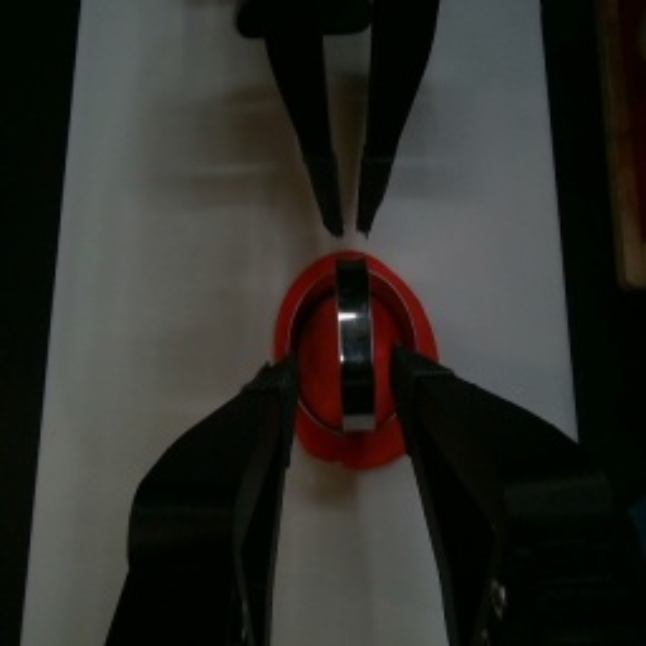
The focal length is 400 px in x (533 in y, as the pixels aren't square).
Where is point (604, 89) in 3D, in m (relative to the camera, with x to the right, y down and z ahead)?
(0.155, -0.096, 0.213)

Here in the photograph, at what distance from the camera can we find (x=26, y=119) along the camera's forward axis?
0.769 feet

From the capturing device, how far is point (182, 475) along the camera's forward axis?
0.248 feet

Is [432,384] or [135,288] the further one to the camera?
[135,288]

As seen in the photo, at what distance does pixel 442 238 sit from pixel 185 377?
0.482 feet

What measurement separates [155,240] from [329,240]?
0.097 metres

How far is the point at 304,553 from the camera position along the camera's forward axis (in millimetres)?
191

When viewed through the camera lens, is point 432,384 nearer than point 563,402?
Yes

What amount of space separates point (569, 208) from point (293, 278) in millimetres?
150

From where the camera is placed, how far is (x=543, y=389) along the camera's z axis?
0.196 m

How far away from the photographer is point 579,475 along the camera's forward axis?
72mm

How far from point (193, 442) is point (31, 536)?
17.6 cm

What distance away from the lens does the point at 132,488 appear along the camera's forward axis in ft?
0.657

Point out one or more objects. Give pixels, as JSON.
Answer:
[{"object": "round metal cutter", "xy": [354, 349]}]

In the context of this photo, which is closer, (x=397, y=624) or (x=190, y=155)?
(x=397, y=624)

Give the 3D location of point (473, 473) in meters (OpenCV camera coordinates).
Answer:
(0.032, 0.023, 0.082)

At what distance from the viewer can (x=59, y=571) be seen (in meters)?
0.196

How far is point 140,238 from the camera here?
8.65 inches
